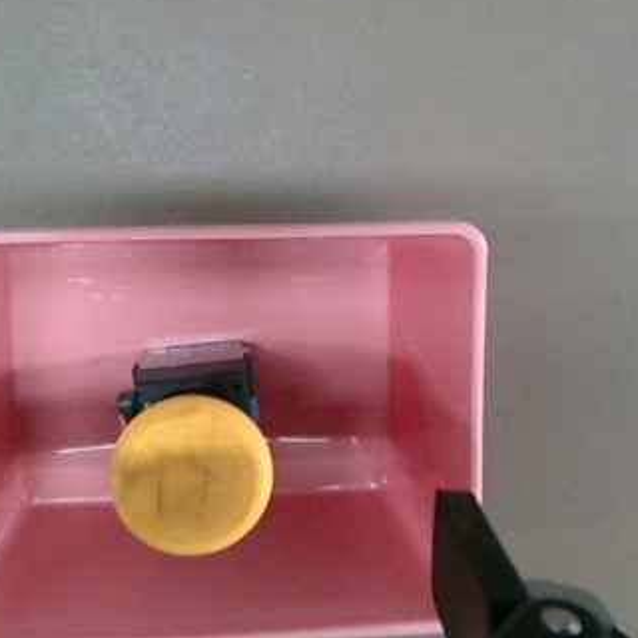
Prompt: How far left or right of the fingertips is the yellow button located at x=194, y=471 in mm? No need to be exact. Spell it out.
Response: six millimetres to the left

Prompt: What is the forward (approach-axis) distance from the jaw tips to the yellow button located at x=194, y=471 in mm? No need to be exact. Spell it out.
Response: nineteen millimetres

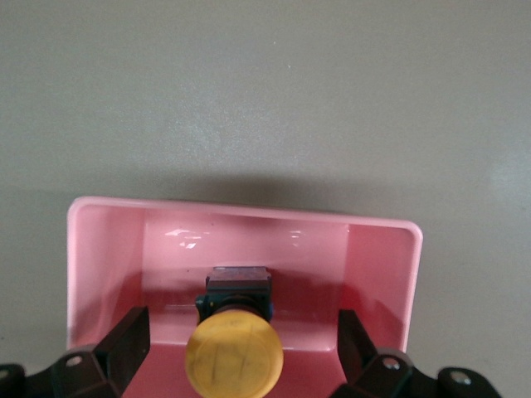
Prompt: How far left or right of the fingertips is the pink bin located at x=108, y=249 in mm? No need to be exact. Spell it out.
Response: sixty-four millimetres to the left

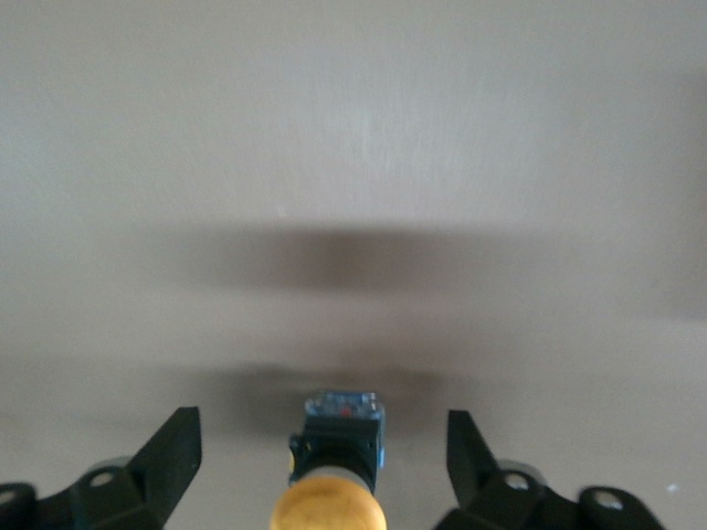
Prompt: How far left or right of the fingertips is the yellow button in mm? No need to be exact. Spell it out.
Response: two millimetres to the right

